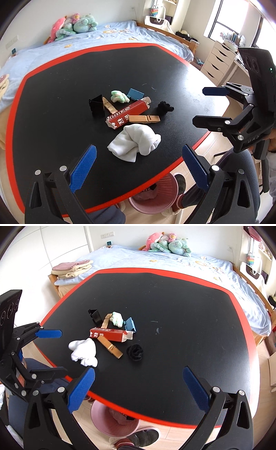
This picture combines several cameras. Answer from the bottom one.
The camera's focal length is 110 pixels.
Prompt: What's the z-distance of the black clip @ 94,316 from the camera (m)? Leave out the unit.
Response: 0.215

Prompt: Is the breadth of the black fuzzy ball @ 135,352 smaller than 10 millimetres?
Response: no

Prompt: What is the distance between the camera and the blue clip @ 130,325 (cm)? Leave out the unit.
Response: 21.4

